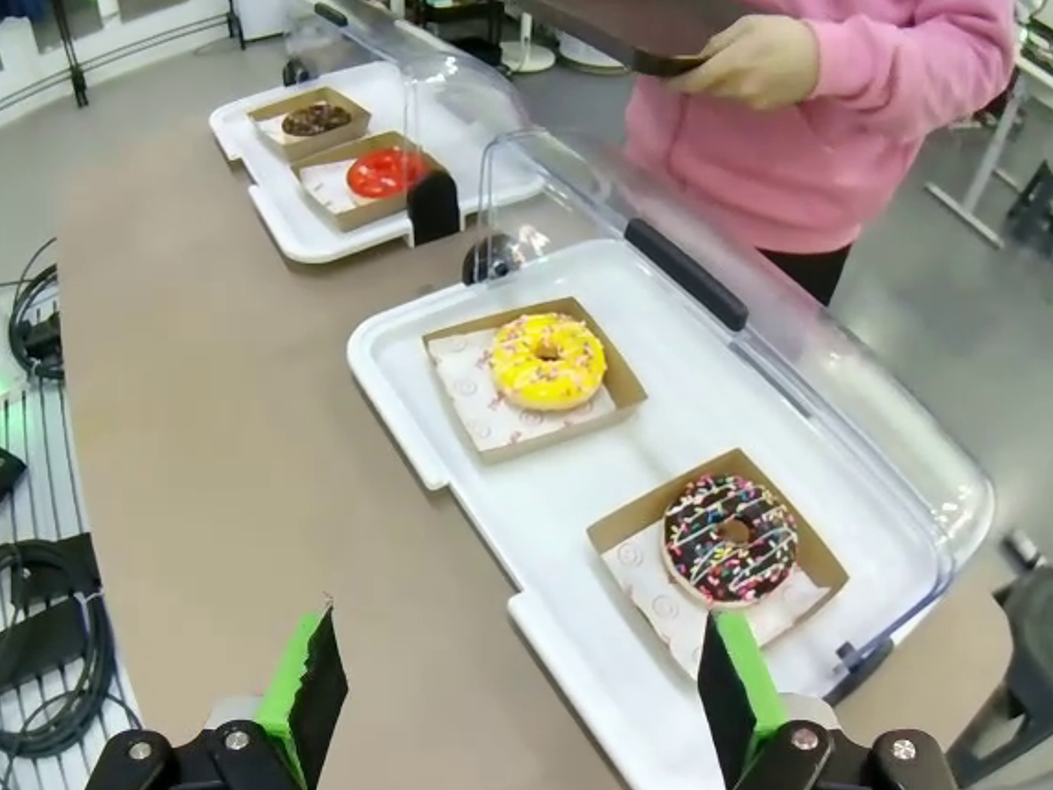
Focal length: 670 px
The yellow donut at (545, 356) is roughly 9.1 cm across.
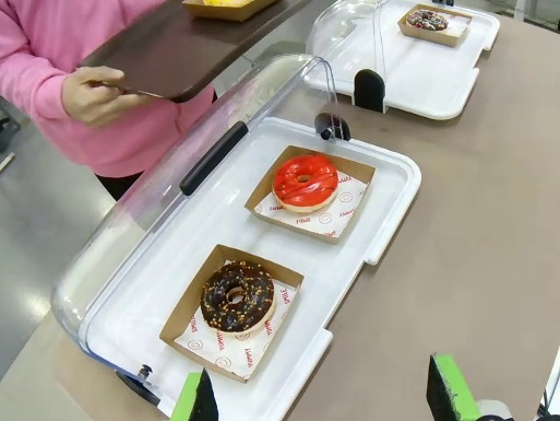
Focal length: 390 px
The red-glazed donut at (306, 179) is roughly 8.8 cm across.
